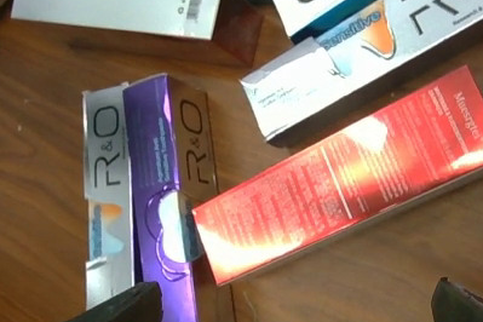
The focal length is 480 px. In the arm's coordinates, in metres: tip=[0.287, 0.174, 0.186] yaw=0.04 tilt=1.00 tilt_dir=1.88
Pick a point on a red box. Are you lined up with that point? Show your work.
Red box: pixel (351, 188)
Going straight down, the gripper lands at: (400, 275)
Offset right in the picture ≈ -0.021 m
Offset up in the picture ≈ 0.052 m
Picture right, in the arm's axes = (cos(yaw), sin(yaw)) = (cos(0.04), sin(0.04)) = (0.999, 0.040)
Picture up, in the arm's axes = (-sin(yaw), cos(yaw)) = (-0.040, 0.999)
Move = offset right × picture right + offset up × picture up = -0.021 × (0.999, 0.040) + 0.052 × (-0.040, 0.999) = (-0.023, 0.051) m
Goal = tip + move = (0.287, 0.174) + (-0.023, 0.051) = (0.264, 0.225) m
Distance to move = √((-0.023)² + 0.051²) = 0.056 m
Lined up (within 0.02 m)? 0.056 ≥ 0.02, so no
